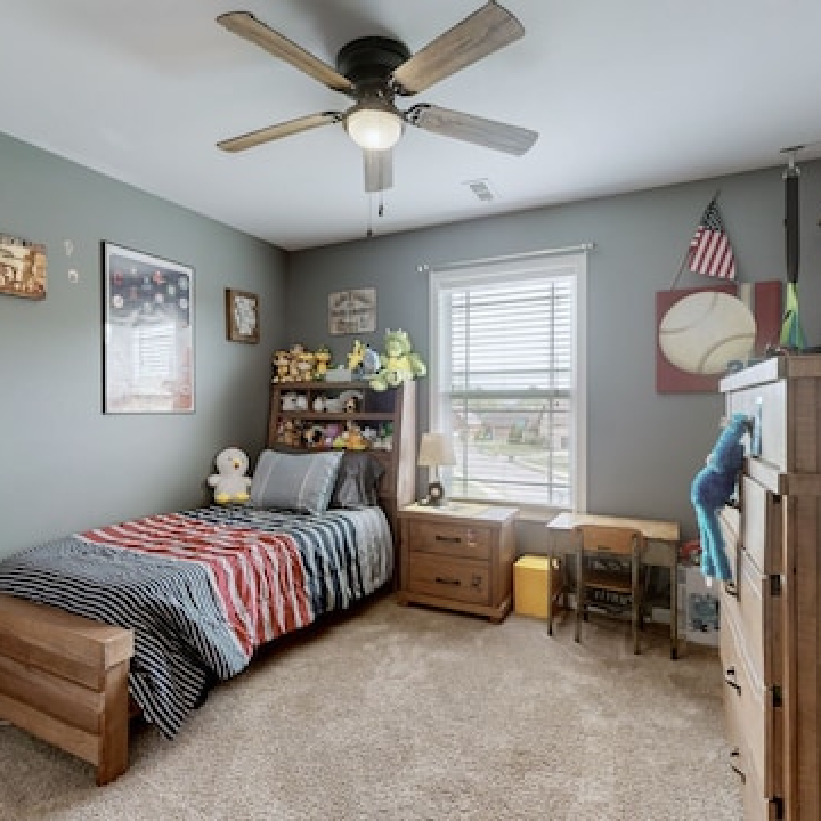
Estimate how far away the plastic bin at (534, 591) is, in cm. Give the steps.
Edges: (532, 554), (532, 618)
Real span ≈ 39.2 cm
Span in the image = 618 - 554 = 64 px
Focal length ≈ 540 px
Distance from the camera = focal length · real span / span in the image = 540 · 39.2 / 64 = 330.8 cm
